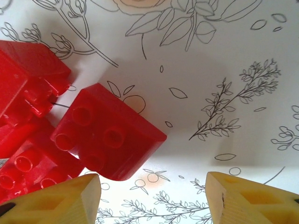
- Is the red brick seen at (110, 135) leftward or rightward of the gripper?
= left
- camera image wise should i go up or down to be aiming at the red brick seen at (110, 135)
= up
